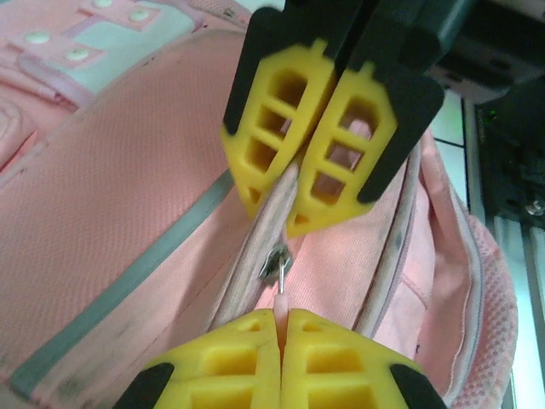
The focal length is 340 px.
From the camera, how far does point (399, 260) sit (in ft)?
0.442

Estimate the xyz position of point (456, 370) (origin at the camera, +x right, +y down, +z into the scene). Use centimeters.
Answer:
(7.7, 6.8, 13.8)

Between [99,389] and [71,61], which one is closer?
[99,389]

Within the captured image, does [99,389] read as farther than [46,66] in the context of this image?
No

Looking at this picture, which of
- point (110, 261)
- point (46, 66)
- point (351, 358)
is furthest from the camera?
point (46, 66)

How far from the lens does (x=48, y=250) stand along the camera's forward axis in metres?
0.125

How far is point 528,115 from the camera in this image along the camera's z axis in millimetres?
282

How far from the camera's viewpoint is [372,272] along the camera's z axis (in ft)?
0.426

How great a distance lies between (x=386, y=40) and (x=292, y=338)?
73 mm

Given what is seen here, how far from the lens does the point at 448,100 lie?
0.343 meters

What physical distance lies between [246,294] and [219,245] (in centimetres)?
3.9

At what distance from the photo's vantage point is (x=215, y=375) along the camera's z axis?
0.071m

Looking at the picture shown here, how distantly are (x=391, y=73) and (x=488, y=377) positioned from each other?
130 millimetres

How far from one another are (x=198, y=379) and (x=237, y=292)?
3.0 cm

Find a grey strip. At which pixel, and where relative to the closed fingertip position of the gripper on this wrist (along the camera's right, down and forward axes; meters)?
[129, 290], offset (-0.049, -0.006, 0.020)

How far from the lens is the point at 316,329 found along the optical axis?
80 mm

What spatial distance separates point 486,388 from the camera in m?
0.135

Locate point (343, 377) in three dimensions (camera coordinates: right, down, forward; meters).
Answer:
(0.013, 0.031, 0.060)

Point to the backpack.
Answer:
[111, 214]
